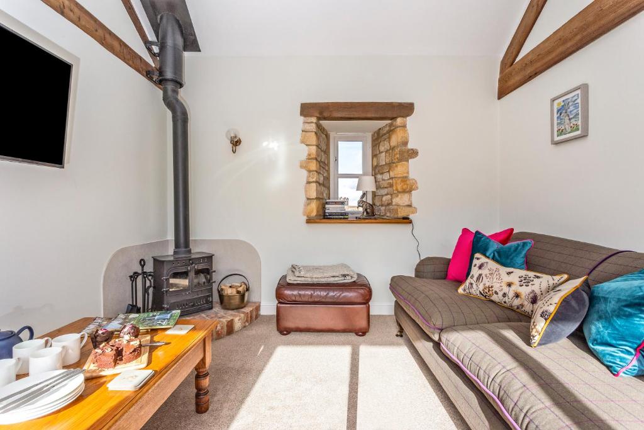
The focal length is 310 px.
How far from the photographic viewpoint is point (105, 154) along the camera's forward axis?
2.39 m

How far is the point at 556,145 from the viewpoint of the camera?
8.00ft

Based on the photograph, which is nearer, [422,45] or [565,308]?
[565,308]

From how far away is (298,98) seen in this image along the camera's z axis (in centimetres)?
326

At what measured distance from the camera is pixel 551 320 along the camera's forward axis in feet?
4.49

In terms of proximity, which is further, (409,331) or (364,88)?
(364,88)

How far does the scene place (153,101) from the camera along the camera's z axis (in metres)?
3.05

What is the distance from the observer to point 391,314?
3254mm

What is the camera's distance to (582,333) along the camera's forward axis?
149 cm

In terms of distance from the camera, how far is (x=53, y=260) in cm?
193

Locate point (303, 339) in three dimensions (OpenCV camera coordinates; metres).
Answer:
(-0.15, 1.03, 2.61)

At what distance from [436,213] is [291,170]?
1569 millimetres

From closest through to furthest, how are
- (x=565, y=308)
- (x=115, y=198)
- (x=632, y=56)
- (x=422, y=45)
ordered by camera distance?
(x=565, y=308) → (x=632, y=56) → (x=115, y=198) → (x=422, y=45)

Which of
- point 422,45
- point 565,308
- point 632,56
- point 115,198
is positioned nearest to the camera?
point 565,308

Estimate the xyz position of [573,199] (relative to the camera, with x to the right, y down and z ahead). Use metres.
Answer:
(1.82, -0.11, 2.28)

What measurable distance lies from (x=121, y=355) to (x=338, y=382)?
4.02ft

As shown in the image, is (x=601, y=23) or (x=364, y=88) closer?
(x=601, y=23)

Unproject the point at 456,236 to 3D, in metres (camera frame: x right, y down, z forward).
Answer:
(1.39, 0.22, 3.27)

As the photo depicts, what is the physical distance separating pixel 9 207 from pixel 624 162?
3.48 metres

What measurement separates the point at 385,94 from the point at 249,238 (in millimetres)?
2055

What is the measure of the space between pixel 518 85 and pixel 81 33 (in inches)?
139

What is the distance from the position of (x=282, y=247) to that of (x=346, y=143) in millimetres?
1920

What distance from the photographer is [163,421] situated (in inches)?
61.6
